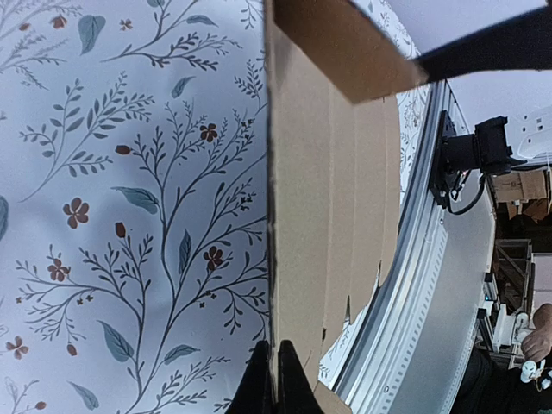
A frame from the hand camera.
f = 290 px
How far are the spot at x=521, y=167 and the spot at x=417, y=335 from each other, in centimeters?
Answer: ~31.2 cm
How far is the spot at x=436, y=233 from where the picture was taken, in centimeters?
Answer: ~42.6 cm
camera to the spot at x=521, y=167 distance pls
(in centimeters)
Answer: ~34.9 cm
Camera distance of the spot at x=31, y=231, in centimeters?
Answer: ~12.8 cm
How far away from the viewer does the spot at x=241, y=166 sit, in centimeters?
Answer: ~21.6 cm
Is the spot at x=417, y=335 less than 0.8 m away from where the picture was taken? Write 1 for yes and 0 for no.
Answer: 1
